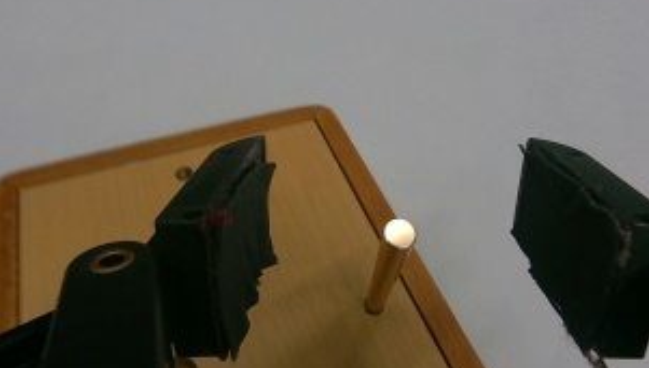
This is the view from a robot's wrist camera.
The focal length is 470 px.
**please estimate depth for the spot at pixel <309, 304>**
Maybe 14.0 centimeters.

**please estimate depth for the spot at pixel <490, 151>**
Maybe 20.8 centimeters.

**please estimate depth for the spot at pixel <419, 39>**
Maybe 25.8 centimeters.

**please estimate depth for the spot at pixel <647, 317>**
Maybe 7.0 centimeters.

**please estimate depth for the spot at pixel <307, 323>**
Maybe 13.6 centimeters.

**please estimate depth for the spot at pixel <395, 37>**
Maybe 25.9 centimeters.

